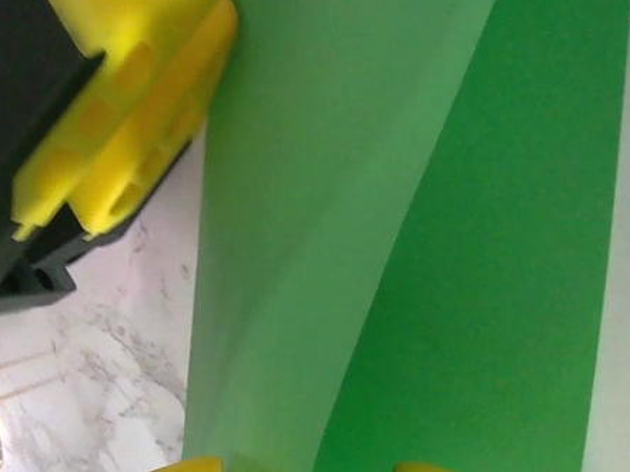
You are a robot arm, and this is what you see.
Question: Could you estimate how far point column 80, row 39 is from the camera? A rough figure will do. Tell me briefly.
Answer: The depth is 85 millimeters.

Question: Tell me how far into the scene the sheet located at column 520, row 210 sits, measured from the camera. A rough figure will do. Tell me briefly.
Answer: Looks like 92 millimeters.

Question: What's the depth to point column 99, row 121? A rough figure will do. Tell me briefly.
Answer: Roughly 98 millimeters.

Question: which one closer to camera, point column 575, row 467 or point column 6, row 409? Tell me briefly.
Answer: Point column 575, row 467 is closer.

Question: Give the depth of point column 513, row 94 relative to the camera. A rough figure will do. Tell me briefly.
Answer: About 91 millimeters.

